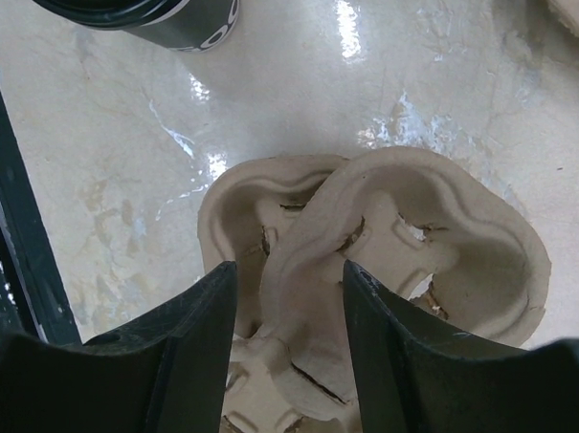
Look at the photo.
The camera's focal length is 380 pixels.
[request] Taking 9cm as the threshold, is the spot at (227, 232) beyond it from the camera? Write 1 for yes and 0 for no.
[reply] 1
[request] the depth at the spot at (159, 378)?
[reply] 6.3cm.
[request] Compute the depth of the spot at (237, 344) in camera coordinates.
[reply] 16.9cm.
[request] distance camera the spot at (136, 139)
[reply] 26.0cm.
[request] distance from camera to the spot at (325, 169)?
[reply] 19.6cm.
